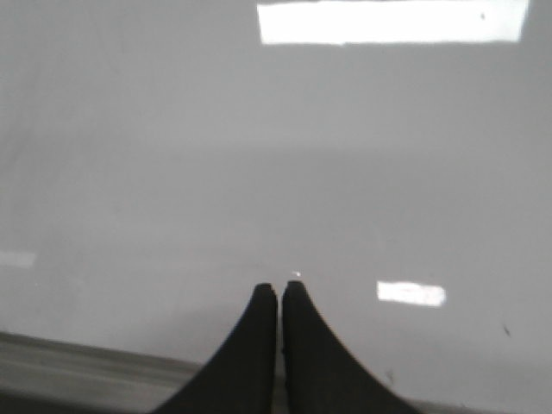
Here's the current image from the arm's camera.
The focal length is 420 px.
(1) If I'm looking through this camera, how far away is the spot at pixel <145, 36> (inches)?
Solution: 6.7
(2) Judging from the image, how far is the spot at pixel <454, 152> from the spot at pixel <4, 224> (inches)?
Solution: 6.9
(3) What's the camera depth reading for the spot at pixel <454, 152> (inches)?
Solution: 6.1
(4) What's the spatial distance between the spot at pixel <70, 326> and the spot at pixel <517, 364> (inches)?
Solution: 6.3
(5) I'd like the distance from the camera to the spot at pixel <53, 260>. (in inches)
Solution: 6.5
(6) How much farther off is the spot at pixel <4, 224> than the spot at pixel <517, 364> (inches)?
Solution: 1.1
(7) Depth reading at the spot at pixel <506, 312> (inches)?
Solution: 5.7
